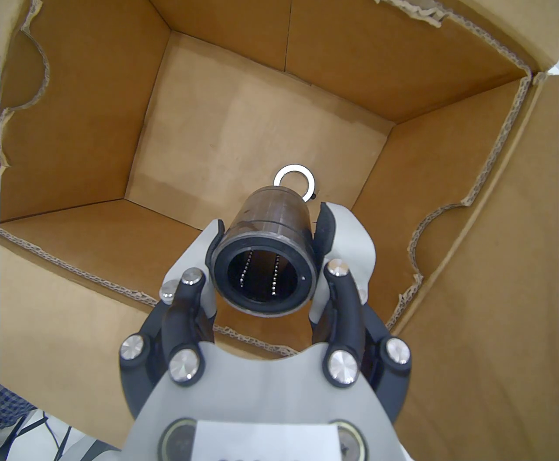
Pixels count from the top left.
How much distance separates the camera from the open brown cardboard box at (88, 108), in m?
0.181
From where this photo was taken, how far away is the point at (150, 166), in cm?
26.5
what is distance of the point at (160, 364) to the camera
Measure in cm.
7.1
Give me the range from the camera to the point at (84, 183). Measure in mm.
216
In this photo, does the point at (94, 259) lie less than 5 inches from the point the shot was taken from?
no
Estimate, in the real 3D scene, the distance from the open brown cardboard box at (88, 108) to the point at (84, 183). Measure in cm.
7.9
